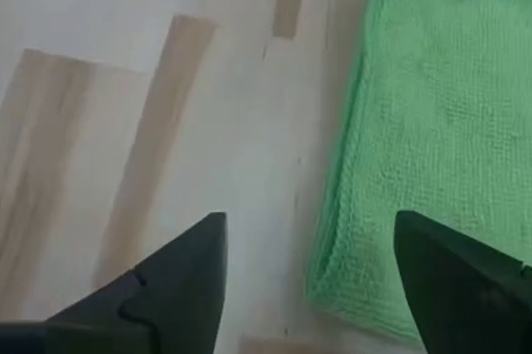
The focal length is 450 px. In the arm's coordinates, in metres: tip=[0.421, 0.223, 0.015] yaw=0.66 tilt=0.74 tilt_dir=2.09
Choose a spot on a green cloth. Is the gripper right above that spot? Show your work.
Green cloth: at (525, 128)
Spot straight below the gripper: (294, 244)
Error right in the picture ~ 0.085 m
Error up in the picture ~ 0.042 m
Picture right, in the arm's axes = (cos(yaw), sin(yaw)) = (cos(0.66), sin(0.66)) = (0.790, 0.613)
Picture up, in the arm's axes = (-sin(yaw), cos(yaw)) = (-0.613, 0.790)
Move = error right * picture right + error up * picture up = 0.085 * (0.790, 0.613) + 0.042 * (-0.613, 0.790) = (0.041, 0.085) m
Goal = tip + move = (0.421, 0.223) + (0.041, 0.085) = (0.462, 0.308) m
Length of the move = sqrt(0.041**2 + 0.085**2) = 0.094 m
Lined up (within 0.02 m)? 0.094 >= 0.02, so no
